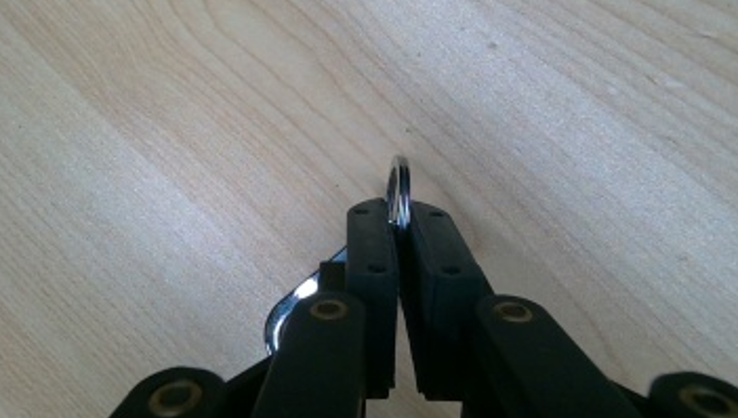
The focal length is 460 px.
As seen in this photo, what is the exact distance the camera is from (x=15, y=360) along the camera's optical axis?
0.408 ft

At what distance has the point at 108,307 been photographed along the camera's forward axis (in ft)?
0.406

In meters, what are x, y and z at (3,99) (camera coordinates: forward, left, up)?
(0.132, 0.108, 0.032)

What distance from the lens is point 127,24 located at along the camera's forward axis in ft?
0.431

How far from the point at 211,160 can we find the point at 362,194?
0.043m

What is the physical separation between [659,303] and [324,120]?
0.315ft

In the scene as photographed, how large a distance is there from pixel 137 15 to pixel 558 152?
0.123 metres

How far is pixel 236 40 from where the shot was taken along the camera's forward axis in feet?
0.419

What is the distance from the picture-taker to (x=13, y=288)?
0.415 feet

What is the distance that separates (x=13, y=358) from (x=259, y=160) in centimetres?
9.0

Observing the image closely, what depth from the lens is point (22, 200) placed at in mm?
129

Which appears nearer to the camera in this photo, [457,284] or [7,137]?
[457,284]

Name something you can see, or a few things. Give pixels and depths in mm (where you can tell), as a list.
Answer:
- worktop [120,129]: 128 mm
- metal key ring [396,190]

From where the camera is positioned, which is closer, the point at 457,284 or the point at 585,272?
the point at 457,284

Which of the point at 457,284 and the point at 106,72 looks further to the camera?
the point at 106,72

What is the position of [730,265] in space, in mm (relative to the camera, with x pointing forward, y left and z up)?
(112, -88, -14)

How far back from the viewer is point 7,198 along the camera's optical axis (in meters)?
0.129

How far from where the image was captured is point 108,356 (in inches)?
4.82
